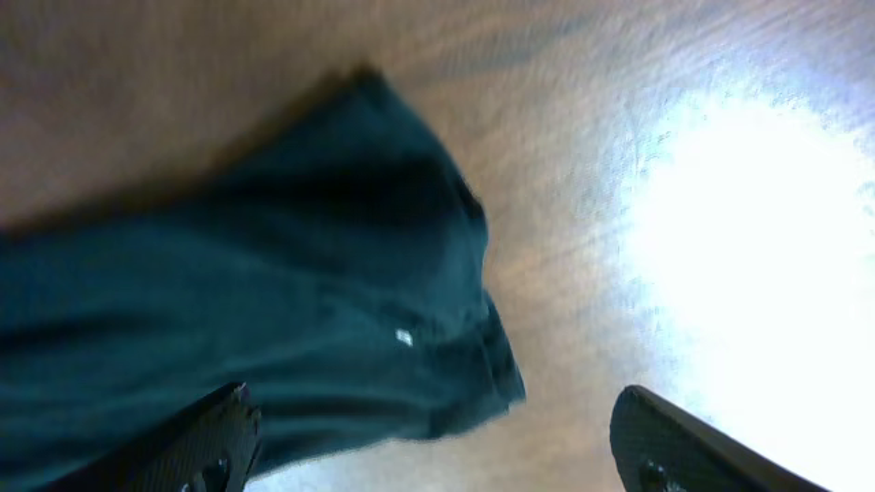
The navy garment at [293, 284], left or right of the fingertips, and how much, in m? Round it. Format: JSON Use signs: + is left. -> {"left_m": 0.06}
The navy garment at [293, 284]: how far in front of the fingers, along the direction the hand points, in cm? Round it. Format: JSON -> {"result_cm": 8}
